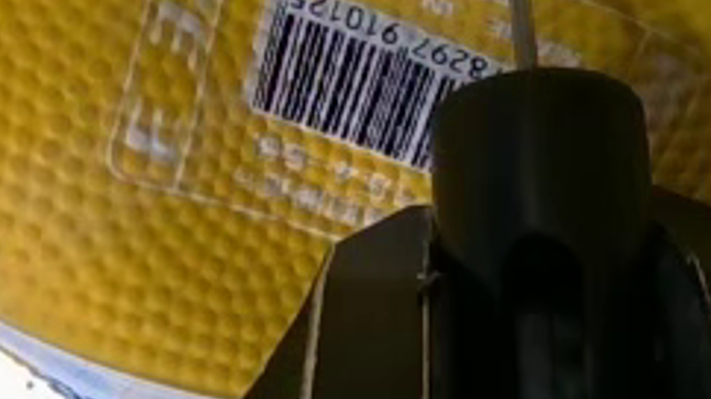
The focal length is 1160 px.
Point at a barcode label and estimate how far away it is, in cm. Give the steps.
Location: (348, 71)
Edge pixels: (346, 143), (390, 19)
Apparent size = sqrt((390 - 346)^2 + (143 - 19)^2) = 132 px
Physical size: about 1.2 cm
Distance from the camera = focal length * physical size / apparent size = 1160 * 1.2 / 132 = 10.5 cm
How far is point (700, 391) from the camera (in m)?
0.076
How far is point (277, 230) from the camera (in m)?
0.107
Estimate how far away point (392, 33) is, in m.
0.108
